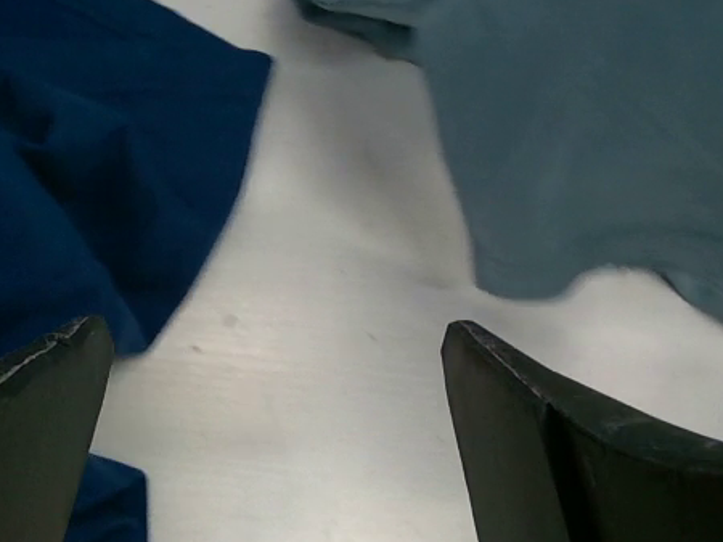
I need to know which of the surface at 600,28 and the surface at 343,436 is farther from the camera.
Between the surface at 600,28 and the surface at 343,436, the one lying at greater depth is the surface at 343,436.
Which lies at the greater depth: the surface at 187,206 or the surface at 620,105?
Measured from the camera, the farther of the surface at 187,206 and the surface at 620,105 is the surface at 187,206.
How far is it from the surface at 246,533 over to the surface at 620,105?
The distance separating the surface at 246,533 and the surface at 620,105 is roughly 8.2 in.
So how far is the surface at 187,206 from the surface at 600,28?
The segment joining the surface at 187,206 and the surface at 600,28 has a length of 6.8 in.
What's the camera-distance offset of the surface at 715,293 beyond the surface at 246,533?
With the surface at 246,533 set to zero depth, the surface at 715,293 sits at 3.9 in.
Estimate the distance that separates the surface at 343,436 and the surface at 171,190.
Taking depth into account, the surface at 343,436 and the surface at 171,190 are 5.2 in apart.
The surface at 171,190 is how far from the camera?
The camera sees the surface at 171,190 at a depth of 10.5 in.
